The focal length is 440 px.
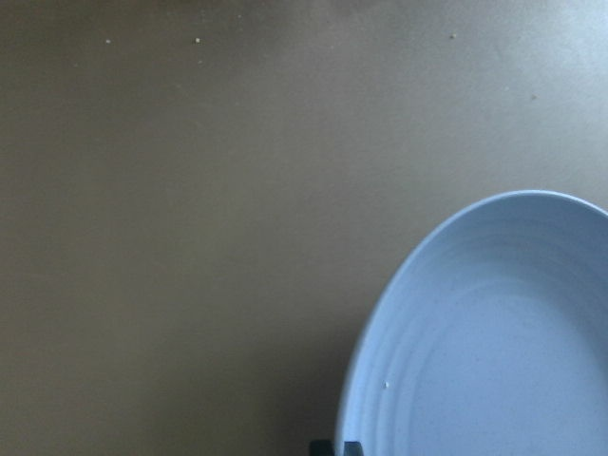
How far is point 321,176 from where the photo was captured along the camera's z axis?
222 mm

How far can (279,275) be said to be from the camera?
8.12 inches

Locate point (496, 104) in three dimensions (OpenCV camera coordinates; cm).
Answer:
(11.7, -7.7, 26.9)

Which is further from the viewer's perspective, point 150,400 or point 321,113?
point 321,113

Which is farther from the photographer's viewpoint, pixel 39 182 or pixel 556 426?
pixel 556 426

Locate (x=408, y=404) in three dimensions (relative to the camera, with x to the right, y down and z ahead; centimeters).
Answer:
(4.4, 7.3, 18.5)

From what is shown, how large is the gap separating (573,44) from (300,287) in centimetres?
26.0

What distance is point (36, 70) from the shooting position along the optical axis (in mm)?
186

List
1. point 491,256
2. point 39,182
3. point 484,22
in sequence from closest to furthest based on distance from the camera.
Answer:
1. point 39,182
2. point 491,256
3. point 484,22

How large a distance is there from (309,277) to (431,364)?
0.066m

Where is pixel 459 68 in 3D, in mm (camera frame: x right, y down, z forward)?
(93, -97, 264)

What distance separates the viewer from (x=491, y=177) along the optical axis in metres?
0.259

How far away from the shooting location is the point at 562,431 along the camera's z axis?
20.8 centimetres

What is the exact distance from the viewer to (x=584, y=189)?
282mm

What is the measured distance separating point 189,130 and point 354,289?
109 mm

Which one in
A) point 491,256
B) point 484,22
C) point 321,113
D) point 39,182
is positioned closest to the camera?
point 39,182

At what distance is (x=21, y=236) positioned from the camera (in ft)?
0.572

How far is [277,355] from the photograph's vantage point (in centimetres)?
19.9

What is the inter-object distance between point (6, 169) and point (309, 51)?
0.151m

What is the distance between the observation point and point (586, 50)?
0.305 meters

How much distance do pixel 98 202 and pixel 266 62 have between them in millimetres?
106

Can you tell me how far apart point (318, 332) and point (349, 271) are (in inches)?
1.32

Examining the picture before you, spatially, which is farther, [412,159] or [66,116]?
[412,159]
